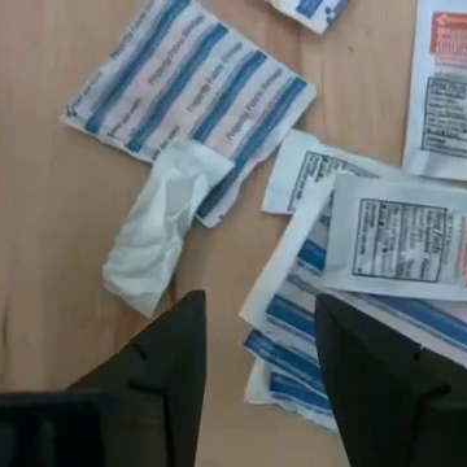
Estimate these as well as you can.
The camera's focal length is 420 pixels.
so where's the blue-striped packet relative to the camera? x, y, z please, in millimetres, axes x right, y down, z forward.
(19, 26, 128)
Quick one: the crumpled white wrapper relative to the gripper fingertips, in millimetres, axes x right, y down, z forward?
(-32, -20, 24)
